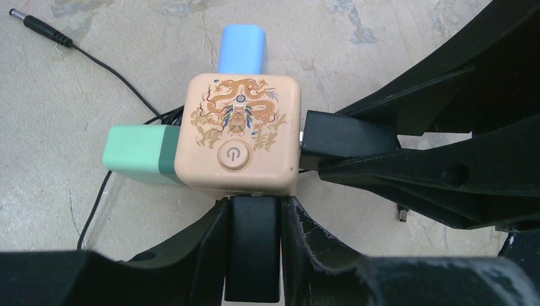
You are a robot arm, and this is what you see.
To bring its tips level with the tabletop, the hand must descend 2.0 inches.
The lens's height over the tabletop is 7.7 inches.
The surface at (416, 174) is 4.5 inches above the tabletop.
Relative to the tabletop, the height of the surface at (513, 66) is 5.5 inches.
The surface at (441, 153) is 4.9 inches above the tabletop.
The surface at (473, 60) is 5.4 inches above the tabletop.
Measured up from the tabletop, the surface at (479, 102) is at 4.7 inches.
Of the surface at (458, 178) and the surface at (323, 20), the surface at (458, 178) is higher.
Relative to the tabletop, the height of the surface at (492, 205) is 4.6 inches.
